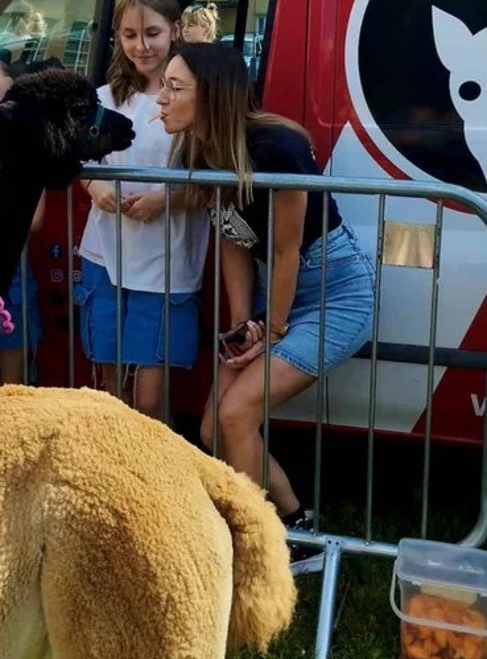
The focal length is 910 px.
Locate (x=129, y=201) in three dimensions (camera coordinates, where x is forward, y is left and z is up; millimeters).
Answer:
(3104, 384, 434)

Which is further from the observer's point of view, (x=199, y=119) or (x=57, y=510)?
(x=199, y=119)

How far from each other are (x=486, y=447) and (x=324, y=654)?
2.63 ft

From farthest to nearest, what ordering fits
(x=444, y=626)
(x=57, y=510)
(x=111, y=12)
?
(x=111, y=12)
(x=444, y=626)
(x=57, y=510)

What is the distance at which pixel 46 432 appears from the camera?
1.45 metres

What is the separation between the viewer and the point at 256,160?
9.37 feet

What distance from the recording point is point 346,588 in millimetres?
3141

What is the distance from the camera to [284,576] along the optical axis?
1675mm

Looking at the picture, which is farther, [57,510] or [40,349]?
[40,349]

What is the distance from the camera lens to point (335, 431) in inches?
136

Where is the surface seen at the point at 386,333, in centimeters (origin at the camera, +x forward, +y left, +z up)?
(325, -51, -1)

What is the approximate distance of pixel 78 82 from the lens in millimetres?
2319

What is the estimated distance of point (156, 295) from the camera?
323 cm

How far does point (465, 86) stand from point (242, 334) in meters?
1.11

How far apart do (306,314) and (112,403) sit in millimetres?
1505

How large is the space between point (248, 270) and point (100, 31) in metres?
1.14

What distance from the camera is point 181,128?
2.94 m

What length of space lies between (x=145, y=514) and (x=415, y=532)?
7.64ft

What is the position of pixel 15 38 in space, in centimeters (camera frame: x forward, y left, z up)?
(360, 89, 114)

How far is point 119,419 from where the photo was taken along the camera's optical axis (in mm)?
1548

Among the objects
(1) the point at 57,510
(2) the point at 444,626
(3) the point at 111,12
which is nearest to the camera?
(1) the point at 57,510

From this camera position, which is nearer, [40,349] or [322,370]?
[322,370]

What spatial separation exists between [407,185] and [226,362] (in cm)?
87
